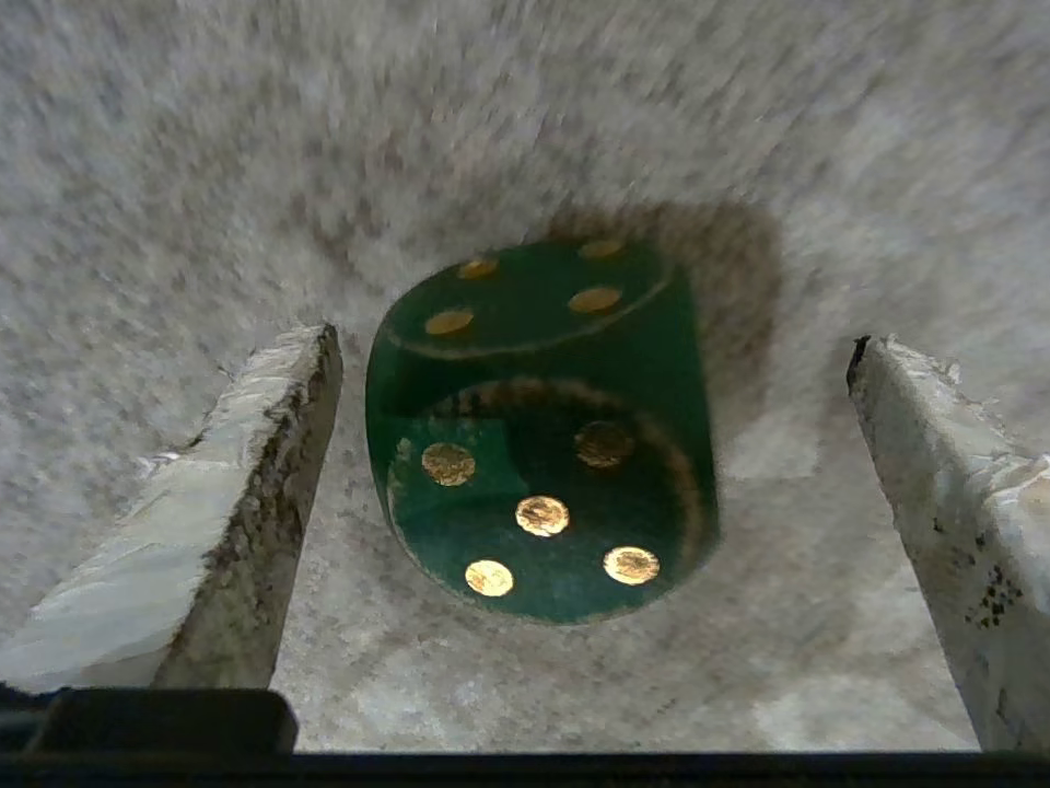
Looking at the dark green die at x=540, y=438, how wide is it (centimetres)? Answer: 5.0
